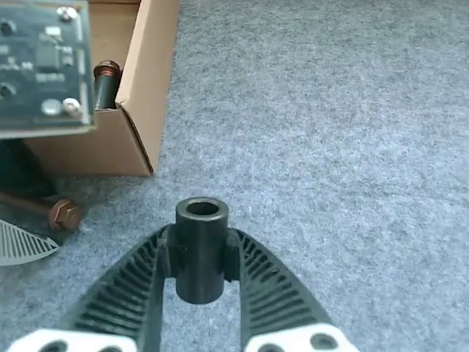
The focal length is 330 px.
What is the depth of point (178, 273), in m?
0.124
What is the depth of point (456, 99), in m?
0.235
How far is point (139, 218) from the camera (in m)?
0.196
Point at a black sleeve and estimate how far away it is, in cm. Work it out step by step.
Pixel: (200, 257)
Endpoints: (171, 249), (225, 251)
Size in the image = sqrt((225 - 171)^2 + (251 - 249)^2) = 54 px
Physical size ≈ 2.0 cm
Distance = focal length * physical size / size in the image = 330 * 2.0 / 54 = 12.2 cm
